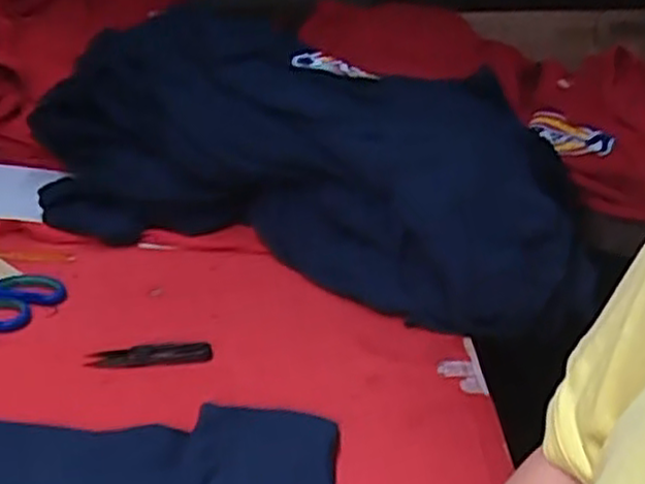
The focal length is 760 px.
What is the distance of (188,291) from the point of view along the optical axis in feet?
2.355

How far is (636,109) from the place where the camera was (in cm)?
106.8

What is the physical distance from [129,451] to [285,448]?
10.6cm

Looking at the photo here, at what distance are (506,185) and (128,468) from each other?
0.426 metres

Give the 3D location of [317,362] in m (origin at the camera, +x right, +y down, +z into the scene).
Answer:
(-0.004, 0.096, 0.605)

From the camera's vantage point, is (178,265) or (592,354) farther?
(178,265)

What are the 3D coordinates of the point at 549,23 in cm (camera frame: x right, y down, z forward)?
(39.5, -38.1, 129.8)

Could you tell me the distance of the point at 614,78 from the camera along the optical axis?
112.8 cm

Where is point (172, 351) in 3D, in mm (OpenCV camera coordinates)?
(-123, 90, 630)

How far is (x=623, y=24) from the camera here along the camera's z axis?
1.283m

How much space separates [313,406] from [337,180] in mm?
243

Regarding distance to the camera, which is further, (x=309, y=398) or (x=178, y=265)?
(x=178, y=265)

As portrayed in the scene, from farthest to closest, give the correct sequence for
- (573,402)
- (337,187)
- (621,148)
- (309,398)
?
1. (621,148)
2. (337,187)
3. (309,398)
4. (573,402)

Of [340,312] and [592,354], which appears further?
[340,312]

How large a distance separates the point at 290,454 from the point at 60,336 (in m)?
0.250

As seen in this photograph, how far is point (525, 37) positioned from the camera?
1.250 m

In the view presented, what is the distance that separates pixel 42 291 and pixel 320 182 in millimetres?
274

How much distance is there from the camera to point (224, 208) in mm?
775

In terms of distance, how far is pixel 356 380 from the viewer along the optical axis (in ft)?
1.959

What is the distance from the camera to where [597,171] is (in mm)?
1010

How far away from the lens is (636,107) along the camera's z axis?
1.069 meters

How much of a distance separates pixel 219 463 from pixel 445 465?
162 mm

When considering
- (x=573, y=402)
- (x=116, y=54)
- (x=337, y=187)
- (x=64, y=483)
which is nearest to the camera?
(x=573, y=402)
